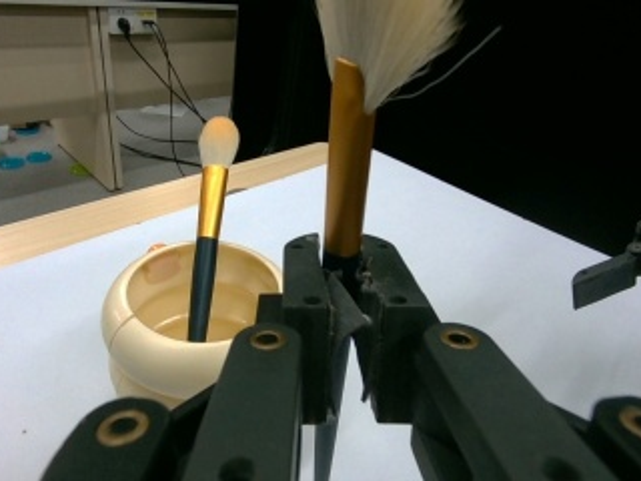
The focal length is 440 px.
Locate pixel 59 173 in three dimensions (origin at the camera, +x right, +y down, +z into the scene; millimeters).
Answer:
(-1103, -283, 1776)

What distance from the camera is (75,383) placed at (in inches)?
10.78

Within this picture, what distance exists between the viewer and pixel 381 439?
280 mm

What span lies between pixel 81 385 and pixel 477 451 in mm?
289

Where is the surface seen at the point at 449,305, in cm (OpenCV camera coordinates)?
(11.7, 5.9, 40.1)

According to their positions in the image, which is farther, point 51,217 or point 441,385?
point 51,217

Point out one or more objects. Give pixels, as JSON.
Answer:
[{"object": "brush", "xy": [345, 151]}]

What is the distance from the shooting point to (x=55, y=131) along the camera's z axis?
195.7 cm

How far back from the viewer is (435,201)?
1.872ft

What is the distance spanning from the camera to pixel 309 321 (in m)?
0.080

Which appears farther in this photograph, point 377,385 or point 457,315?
point 457,315

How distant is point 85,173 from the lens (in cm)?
181.1

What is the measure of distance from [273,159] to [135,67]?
117.2cm

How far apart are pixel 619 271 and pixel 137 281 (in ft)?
0.921

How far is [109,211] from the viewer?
477mm

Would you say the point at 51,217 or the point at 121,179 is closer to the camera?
the point at 51,217

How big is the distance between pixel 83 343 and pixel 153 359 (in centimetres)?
14.5

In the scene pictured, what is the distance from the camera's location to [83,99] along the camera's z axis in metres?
1.464
